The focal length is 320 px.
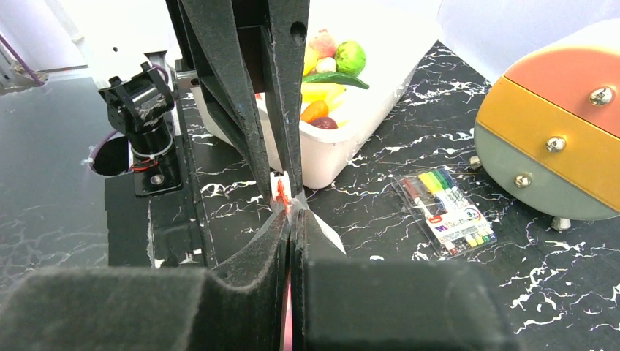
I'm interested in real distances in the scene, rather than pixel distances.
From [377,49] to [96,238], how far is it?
0.62 metres

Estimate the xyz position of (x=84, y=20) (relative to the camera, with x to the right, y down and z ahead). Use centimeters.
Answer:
(-26.6, -18.6, 36.9)

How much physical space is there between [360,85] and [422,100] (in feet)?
0.46

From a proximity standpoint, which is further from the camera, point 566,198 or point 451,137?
point 451,137

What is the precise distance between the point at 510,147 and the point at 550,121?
6.6cm

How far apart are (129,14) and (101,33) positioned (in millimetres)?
324

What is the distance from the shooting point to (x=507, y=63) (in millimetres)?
725

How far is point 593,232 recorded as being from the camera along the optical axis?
489 millimetres

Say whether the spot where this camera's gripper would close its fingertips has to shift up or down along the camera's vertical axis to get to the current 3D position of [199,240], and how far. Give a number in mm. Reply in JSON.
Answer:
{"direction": "down", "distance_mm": 68}

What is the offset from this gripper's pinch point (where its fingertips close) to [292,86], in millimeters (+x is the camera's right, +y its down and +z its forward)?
(-1, -62, 4)

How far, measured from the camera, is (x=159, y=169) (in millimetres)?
503

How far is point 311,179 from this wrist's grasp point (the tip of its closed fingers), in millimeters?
327

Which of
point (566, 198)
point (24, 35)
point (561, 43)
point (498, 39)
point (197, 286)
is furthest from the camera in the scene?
point (498, 39)

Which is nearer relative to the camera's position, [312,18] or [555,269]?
[555,269]

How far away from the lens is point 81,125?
0.57 metres

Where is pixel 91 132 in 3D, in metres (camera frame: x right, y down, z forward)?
(-0.389, -0.082, 0.559)

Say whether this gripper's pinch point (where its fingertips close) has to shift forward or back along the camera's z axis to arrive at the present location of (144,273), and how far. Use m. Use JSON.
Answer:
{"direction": "back", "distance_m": 0.115}

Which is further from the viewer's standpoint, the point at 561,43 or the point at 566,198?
the point at 566,198

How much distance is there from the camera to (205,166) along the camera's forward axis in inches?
20.61

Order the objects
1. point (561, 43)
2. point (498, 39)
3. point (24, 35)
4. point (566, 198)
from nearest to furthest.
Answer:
point (561, 43), point (566, 198), point (24, 35), point (498, 39)

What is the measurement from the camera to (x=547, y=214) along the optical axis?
50.6 cm

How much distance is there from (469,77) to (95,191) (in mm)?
813

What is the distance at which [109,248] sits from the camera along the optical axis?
0.42m

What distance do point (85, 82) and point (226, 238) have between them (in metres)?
0.50

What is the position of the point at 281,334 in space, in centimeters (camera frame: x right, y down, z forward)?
(-1.0, 5.2, 10.5)

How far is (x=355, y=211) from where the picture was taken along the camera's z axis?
1.589ft

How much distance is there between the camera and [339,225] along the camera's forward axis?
467 mm
